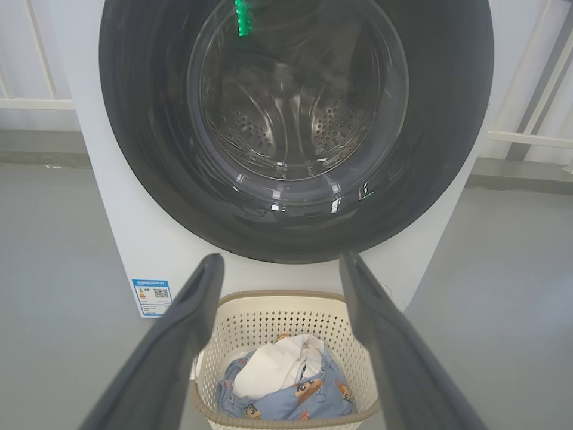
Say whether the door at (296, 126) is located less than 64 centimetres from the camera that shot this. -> yes
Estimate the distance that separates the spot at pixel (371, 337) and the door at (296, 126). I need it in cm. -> 42.0 centimetres
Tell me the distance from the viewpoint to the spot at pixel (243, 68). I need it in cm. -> 41.0 centimetres
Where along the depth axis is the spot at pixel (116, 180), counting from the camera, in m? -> 0.449 metres
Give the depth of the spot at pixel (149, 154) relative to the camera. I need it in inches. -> 15.7 inches
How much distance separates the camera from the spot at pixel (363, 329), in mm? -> 91 millimetres
